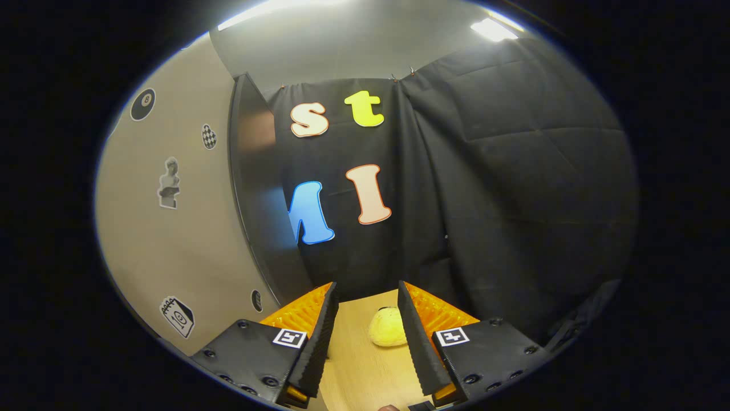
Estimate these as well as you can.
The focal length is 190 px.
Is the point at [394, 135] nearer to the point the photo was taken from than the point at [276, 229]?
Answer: no
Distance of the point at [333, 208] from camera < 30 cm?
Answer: no
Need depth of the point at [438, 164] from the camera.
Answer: about 78.0 cm
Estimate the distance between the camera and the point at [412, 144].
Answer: about 85.2 cm
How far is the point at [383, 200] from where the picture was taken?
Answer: about 86.7 cm
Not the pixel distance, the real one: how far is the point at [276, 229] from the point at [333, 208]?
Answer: about 39.2 cm
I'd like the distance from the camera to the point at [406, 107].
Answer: about 86.9 cm
